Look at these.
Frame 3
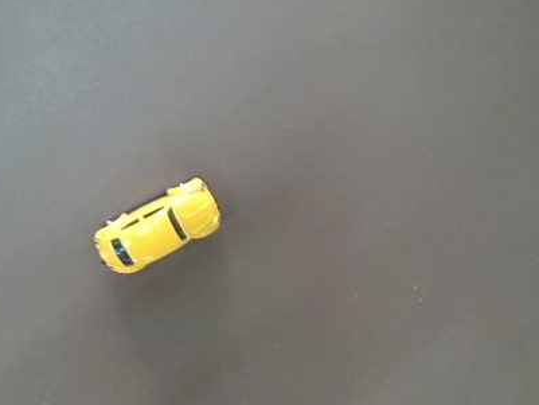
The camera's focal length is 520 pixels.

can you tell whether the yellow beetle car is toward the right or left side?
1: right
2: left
2
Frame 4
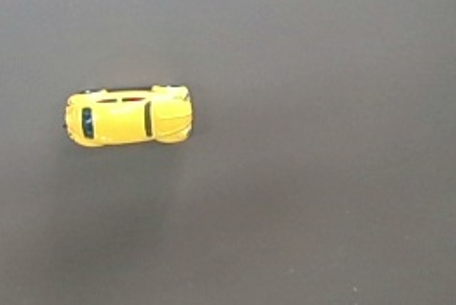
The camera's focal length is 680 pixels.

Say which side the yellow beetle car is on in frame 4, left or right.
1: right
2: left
2
